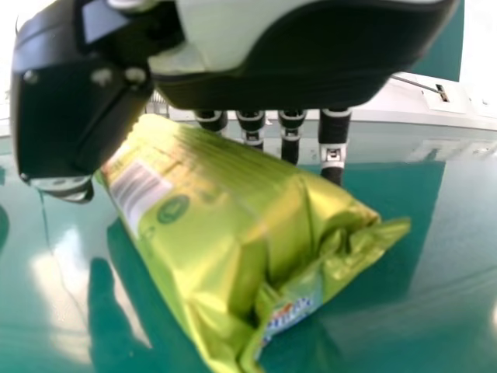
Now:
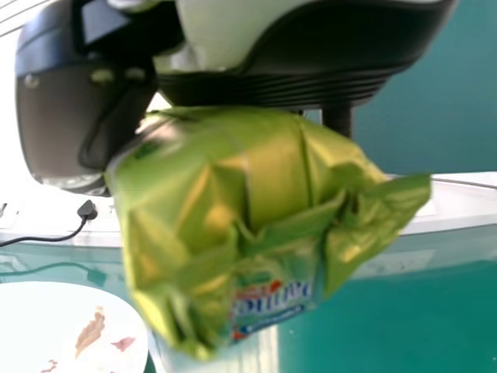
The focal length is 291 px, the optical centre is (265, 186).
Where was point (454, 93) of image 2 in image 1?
out of view
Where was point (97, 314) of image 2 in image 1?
out of view
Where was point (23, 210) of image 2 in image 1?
out of view
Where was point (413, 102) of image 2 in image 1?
out of view
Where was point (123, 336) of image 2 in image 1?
out of view
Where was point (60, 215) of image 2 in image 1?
out of view
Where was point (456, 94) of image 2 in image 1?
out of view
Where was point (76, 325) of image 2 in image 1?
out of view
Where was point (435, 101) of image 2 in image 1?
out of view
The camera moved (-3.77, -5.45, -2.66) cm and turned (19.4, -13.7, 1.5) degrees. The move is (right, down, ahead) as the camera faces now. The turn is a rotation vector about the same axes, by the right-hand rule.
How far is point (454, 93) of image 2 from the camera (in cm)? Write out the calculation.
Same point in image 1: out of view, so can't triangulate
Depth by eye ≈ 53.2 cm
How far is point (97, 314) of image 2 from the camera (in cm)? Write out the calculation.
Same point in image 1: out of view, so can't triangulate
Depth by eye ≈ 21.6 cm
